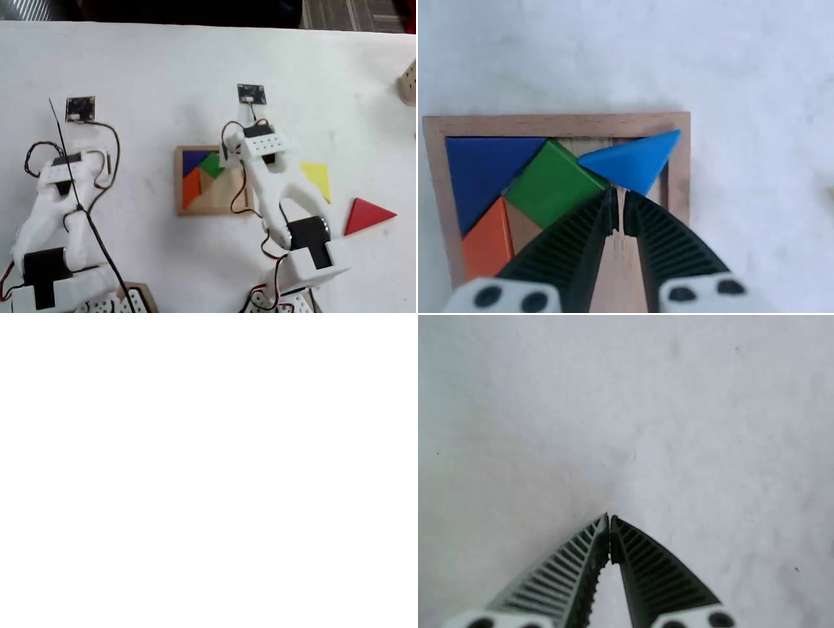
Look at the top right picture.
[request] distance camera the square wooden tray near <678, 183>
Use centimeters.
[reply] Approx. 13.0 cm
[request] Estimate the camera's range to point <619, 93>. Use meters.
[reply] Approx. 0.130 m
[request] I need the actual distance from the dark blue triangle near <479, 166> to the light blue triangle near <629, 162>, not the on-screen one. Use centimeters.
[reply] Approx. 6.9 cm
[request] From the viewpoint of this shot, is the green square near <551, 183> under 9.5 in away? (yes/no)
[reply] Yes
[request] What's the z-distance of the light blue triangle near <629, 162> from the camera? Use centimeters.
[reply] Approx. 12.3 cm
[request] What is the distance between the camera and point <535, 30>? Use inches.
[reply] Approx. 5.0 in
